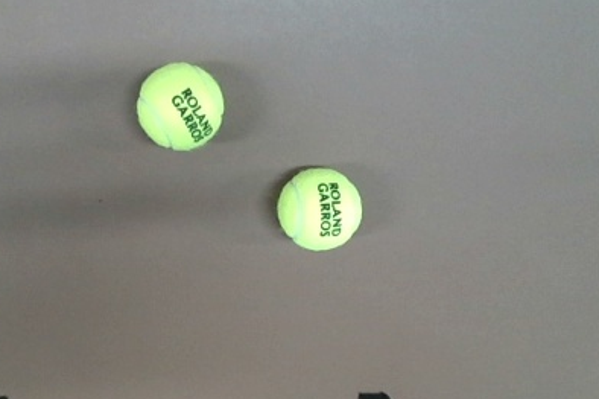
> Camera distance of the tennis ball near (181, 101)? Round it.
44cm or so.
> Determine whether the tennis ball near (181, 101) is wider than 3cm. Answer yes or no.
yes
